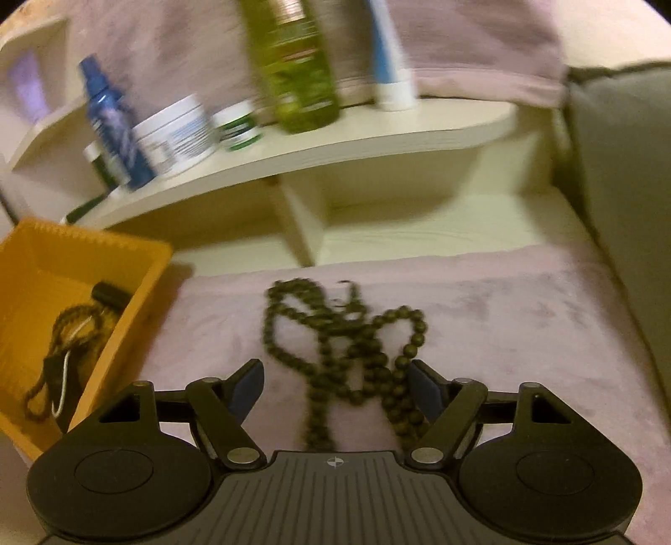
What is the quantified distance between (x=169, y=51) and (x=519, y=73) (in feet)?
1.02

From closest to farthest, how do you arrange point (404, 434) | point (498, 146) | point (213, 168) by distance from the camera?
point (404, 434), point (213, 168), point (498, 146)

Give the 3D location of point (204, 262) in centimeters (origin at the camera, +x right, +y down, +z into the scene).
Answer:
(-14.4, -2.7, 32.9)

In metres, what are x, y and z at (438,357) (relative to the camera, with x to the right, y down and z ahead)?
(0.064, 0.043, 0.180)

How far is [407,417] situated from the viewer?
0.16 metres

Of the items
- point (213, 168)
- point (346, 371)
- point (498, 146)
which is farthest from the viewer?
point (498, 146)

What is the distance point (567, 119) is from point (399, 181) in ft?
0.60

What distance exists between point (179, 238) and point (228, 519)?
41.1cm

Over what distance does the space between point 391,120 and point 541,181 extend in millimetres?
191

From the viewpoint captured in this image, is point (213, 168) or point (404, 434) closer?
point (404, 434)

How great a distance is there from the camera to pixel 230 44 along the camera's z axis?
20.2cm

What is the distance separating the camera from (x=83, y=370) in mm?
219

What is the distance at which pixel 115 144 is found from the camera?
233mm

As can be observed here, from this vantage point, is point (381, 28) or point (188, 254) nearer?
point (381, 28)

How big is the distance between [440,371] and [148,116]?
0.35 meters

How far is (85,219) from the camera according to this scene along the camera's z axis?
28.8 centimetres

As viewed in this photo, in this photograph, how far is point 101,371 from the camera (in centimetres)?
17.7

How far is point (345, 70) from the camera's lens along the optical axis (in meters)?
0.21

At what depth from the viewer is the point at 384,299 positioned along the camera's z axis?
0.728 ft

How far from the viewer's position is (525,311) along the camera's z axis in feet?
0.60

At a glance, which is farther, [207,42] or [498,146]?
[498,146]

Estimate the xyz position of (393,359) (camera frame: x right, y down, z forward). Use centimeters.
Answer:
(3.7, 4.5, 18.5)

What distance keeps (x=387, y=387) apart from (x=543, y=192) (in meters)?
0.27
